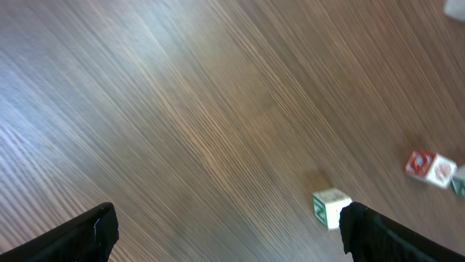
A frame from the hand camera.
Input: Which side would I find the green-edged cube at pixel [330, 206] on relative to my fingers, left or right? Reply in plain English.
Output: For the green-edged cube at pixel [330, 206], it's right.
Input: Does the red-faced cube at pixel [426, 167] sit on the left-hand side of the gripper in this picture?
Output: No
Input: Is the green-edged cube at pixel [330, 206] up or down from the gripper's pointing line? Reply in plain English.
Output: In gripper coordinates, pointing straight at the green-edged cube at pixel [330, 206] requires the gripper to move down.
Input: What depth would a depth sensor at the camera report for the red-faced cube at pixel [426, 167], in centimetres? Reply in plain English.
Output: The camera is 26.0 cm from the red-faced cube at pixel [426, 167].
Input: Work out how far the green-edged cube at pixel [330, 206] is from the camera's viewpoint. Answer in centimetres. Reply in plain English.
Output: It's roughly 24.4 cm from the lens.
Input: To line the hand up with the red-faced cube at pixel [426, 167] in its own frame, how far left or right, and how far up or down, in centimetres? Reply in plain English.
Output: To line the gripper up with the red-faced cube at pixel [426, 167] in its own frame, it should move 21.5 cm right and 7.7 cm down.
